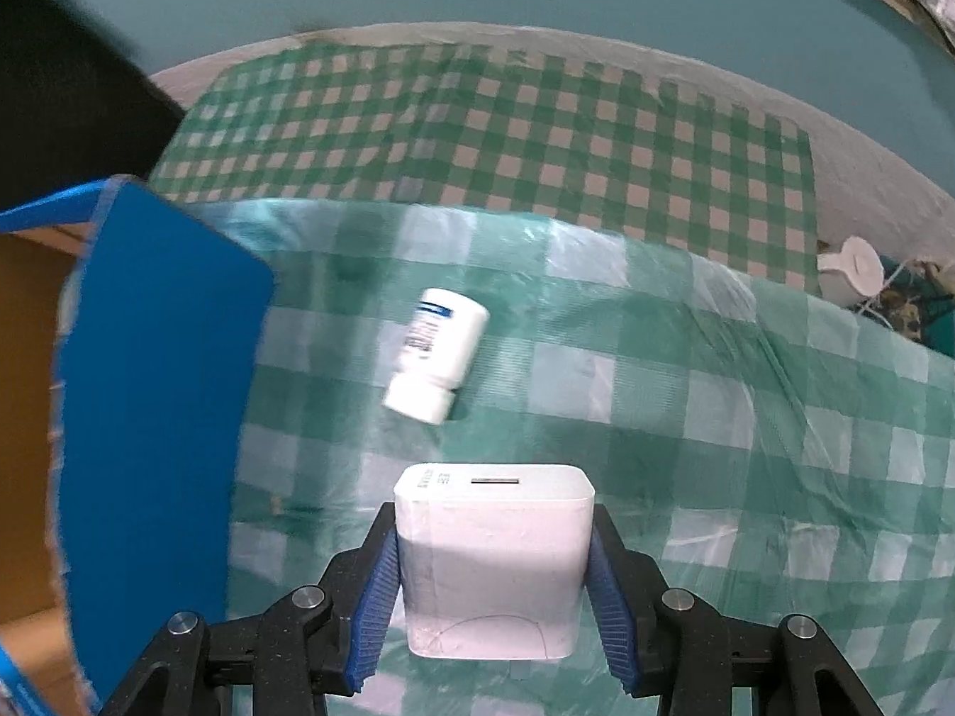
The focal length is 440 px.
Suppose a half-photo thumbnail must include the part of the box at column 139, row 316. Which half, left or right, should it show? left
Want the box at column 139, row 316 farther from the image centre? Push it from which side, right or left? right
